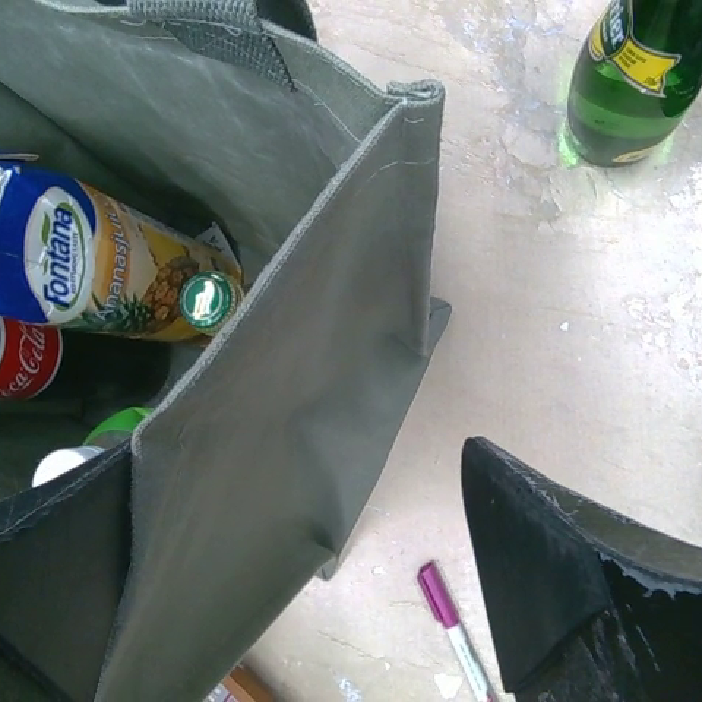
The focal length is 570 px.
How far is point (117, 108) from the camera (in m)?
0.279
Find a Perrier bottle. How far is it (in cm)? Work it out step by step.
Position in the image: (639, 73)
Opposite edges: (574, 70), (698, 89)
Size in the image = sqrt((698 - 574)^2 + (89 - 70)^2) = 125 px
True size: about 6.5 cm
Distance = focal length * true size / size in the image = 570 * 6.5 / 125 = 29.6 cm
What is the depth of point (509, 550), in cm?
11.0
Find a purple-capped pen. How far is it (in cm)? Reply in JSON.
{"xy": [432, 584], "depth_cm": 38.3}
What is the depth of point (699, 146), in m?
0.372
